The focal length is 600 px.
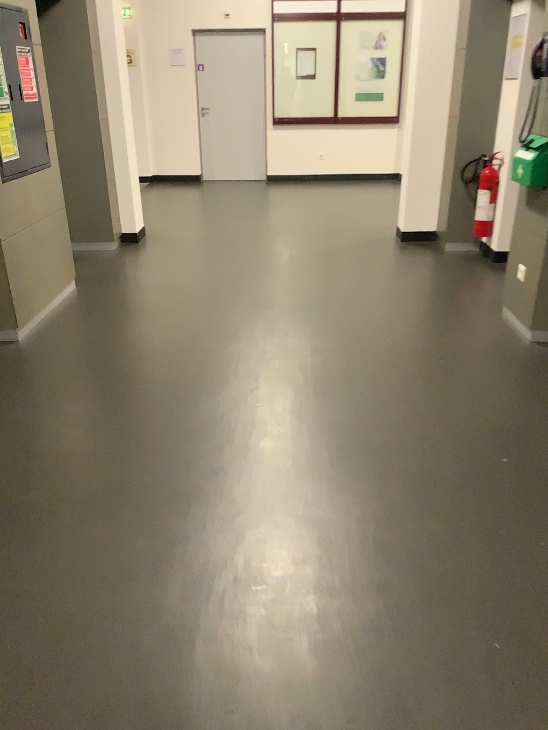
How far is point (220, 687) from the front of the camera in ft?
4.97

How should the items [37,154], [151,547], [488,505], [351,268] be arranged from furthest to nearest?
[351,268] → [37,154] → [488,505] → [151,547]

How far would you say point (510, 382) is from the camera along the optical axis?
3012mm

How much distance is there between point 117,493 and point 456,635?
1.26 metres

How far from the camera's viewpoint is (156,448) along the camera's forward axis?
2518 millimetres

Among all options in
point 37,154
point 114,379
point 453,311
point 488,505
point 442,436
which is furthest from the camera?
point 453,311

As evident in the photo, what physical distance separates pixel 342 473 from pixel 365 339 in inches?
53.2

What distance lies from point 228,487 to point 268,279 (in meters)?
2.58

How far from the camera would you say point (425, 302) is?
13.6ft

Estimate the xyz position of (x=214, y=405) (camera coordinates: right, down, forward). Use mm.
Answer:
(-276, 225, 2838)

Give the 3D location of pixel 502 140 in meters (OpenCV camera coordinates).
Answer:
(1.42, -1.35, 3.74)

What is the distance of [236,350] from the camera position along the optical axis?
340cm

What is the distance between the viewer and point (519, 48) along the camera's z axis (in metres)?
4.28

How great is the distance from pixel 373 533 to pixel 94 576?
91cm

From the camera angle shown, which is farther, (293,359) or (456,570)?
(293,359)

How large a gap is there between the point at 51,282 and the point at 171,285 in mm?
929

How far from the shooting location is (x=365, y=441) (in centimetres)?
254

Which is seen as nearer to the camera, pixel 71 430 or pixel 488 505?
pixel 488 505

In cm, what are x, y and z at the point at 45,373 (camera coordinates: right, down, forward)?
(-118, 9, 315)

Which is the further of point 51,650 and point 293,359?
point 293,359

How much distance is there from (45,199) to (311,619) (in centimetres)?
299

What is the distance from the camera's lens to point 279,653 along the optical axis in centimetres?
160

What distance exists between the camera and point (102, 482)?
7.57 feet
